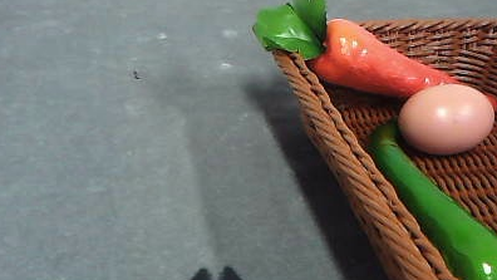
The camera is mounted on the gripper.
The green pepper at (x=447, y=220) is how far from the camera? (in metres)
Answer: 0.264 metres.
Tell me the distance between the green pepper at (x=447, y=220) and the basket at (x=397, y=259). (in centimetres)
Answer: 6.1 centimetres.
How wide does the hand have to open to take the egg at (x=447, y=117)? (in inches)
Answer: 2.2 inches.
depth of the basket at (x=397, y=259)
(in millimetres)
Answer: 217 millimetres.
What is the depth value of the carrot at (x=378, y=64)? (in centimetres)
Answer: 37.6 centimetres.
